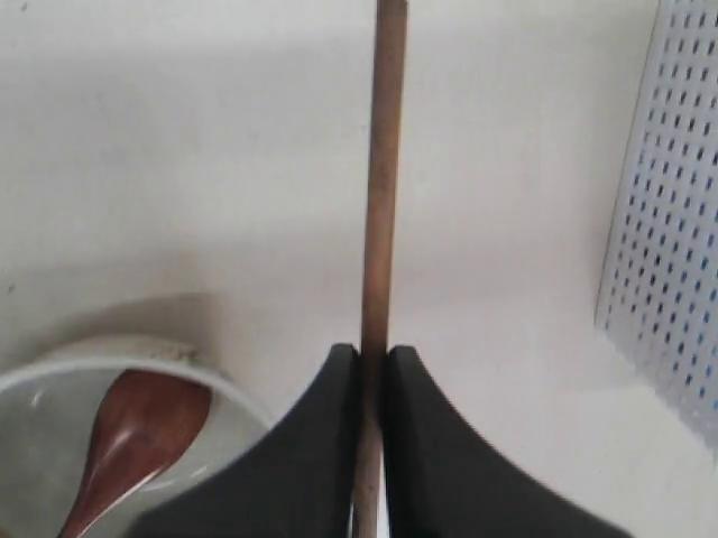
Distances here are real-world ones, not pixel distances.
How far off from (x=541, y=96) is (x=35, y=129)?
19.0cm

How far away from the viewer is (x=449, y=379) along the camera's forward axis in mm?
276

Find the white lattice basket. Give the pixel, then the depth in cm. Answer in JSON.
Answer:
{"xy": [673, 224], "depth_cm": 22.1}

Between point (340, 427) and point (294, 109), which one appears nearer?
point (340, 427)

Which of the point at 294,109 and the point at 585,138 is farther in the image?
the point at 585,138

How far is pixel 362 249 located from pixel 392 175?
134mm

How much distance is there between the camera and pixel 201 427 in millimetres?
223

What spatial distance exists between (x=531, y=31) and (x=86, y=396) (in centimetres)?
23.1

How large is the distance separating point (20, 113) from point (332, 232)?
0.388 feet

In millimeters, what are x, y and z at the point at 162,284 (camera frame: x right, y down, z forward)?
(-79, 15, 224)

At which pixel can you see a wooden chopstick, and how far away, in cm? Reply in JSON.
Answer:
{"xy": [381, 168], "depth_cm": 10.3}

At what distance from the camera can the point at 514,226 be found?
248 millimetres

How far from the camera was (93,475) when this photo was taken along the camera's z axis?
204mm

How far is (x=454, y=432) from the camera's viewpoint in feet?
0.273

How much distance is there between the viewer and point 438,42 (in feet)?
0.687

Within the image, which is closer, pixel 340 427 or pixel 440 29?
pixel 340 427

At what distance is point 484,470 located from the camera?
0.071 metres

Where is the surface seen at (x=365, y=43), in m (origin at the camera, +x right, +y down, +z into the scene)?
(0.003, -0.075, 0.204)

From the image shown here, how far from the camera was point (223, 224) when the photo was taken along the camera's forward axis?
22.0 cm
